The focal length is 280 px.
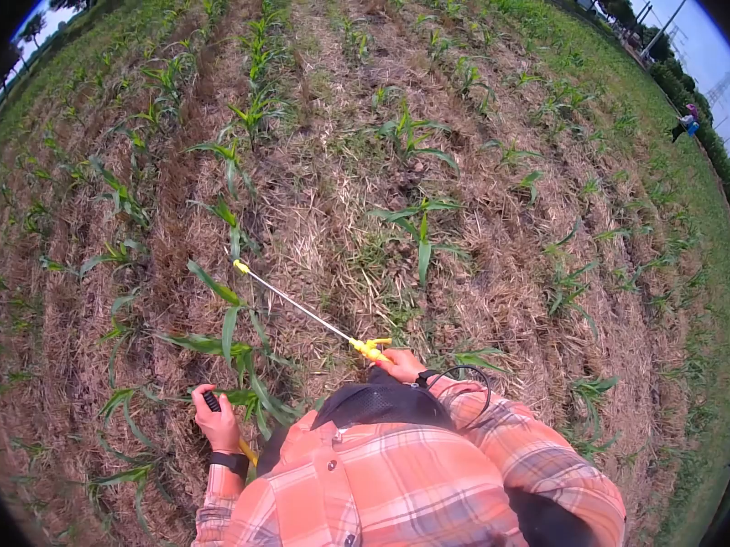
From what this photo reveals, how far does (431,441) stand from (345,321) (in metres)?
0.991

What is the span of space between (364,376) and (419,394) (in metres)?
0.845

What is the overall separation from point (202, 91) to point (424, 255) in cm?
195.0

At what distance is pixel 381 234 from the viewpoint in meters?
1.372

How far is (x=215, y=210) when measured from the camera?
1.088 meters

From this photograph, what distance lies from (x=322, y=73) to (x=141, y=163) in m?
1.501

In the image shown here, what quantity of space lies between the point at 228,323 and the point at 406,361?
0.585m

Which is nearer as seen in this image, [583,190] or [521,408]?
[521,408]

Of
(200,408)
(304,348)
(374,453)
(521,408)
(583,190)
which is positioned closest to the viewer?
(374,453)

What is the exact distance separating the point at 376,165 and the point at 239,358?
4.036 feet

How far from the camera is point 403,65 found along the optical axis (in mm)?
1796

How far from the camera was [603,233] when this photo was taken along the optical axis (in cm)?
167.9

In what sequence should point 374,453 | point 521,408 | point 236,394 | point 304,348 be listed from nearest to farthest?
point 374,453 → point 521,408 → point 236,394 → point 304,348

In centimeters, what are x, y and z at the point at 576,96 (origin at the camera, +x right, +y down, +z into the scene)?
(223.2, -191.1, 188.4)

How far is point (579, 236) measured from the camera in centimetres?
161.7

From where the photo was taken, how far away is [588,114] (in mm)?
2218

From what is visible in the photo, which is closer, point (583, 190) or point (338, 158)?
point (338, 158)

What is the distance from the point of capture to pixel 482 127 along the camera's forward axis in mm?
1877

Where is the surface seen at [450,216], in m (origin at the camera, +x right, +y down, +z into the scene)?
(0.453, -0.303, 1.428)

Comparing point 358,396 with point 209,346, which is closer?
point 358,396

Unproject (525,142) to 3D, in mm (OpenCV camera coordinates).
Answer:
(1297, -1080, 1830)

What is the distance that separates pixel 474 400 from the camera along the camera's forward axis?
378 mm

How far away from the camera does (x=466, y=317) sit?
1300 millimetres
